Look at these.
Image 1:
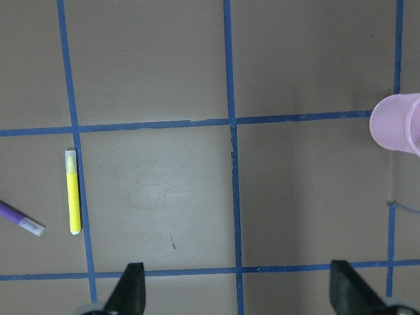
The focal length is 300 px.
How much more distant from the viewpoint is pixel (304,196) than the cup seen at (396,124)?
92 mm
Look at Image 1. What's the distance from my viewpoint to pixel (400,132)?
372 mm
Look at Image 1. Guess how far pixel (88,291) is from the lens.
502 mm
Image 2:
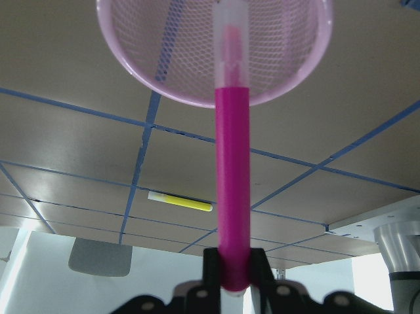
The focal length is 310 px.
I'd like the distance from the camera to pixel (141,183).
559 mm
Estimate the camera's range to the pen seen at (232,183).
133 mm
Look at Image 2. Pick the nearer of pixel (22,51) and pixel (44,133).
Pixel (22,51)
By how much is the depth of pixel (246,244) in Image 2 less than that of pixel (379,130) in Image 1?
287 mm
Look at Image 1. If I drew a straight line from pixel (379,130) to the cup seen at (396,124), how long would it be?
49 mm
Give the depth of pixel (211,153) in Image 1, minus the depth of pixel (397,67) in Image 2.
215 mm
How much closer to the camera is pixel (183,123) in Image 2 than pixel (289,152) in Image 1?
101 mm
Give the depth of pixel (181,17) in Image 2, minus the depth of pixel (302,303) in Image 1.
-326 mm
